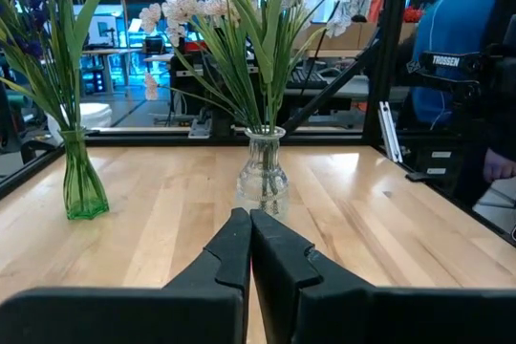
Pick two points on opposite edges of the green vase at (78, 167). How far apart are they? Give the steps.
Real size ≈ 12.6 cm
Edges: (71, 131), (89, 219)
Size in the image = √((89 - 71)² + (219 - 131)²) = 90 px
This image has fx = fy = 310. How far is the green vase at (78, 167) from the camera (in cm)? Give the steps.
Depth = focal length · real size / size in the image = 310 · 12.6 / 90 = 43.4 cm
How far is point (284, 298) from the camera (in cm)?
7.1
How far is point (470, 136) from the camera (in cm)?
74.5
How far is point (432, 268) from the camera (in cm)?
34.3
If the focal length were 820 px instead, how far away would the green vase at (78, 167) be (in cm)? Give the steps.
Depth = focal length · real size / size in the image = 820 · 12.6 / 90 = 114.8 cm
